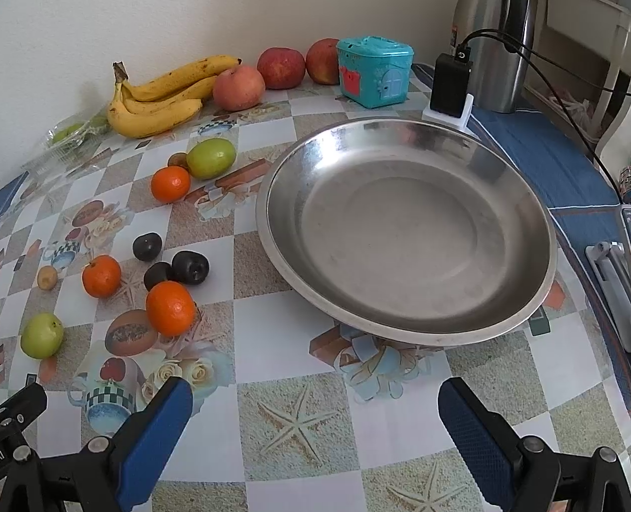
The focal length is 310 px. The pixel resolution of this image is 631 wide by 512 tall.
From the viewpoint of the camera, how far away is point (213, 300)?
0.209 metres

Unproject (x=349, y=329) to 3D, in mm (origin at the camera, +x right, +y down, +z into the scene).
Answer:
(21, 46, 189)

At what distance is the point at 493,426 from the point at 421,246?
17.0 cm

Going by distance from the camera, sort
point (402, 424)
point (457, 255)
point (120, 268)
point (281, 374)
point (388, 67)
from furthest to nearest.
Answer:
point (388, 67) > point (120, 268) > point (457, 255) > point (281, 374) > point (402, 424)

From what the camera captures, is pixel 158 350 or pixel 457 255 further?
pixel 457 255

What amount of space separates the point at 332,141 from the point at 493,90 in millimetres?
292

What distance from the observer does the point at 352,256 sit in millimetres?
222

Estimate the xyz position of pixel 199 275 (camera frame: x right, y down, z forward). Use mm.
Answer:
(-83, 13, 208)

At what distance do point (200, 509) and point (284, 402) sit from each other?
87 millimetres

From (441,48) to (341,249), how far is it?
1.664 feet

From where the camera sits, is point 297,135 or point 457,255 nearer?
point 457,255

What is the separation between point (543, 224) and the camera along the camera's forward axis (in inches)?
7.61

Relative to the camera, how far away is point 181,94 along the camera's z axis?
0.385 m

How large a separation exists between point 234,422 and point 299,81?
45.2 centimetres

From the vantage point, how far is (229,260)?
229mm

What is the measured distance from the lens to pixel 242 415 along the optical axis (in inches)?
6.27

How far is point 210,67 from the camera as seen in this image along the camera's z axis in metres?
0.380

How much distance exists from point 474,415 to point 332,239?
0.174 metres

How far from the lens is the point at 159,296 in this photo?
17.6 cm

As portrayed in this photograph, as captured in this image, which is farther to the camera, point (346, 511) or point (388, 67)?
point (388, 67)

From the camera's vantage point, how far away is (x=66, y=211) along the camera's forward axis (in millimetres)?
307

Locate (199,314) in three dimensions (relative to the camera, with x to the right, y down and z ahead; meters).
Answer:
(-0.082, 0.040, 0.203)

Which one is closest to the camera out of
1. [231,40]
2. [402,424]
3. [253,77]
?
[402,424]
